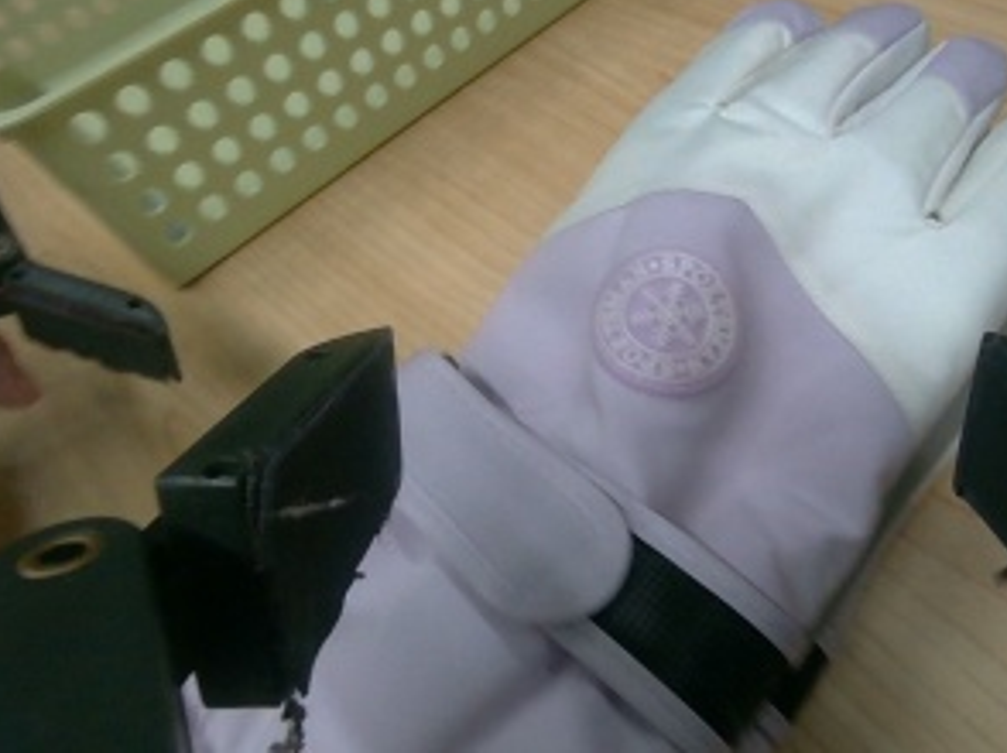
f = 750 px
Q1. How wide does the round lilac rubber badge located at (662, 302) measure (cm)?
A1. Looks like 2.6 cm.

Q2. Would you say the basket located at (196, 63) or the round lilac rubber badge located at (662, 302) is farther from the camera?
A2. Looks like the basket.

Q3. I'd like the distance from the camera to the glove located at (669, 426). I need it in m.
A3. Somewhere near 0.135 m.

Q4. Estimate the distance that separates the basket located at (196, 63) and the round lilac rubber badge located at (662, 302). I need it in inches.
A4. The distance is about 7.3 in.

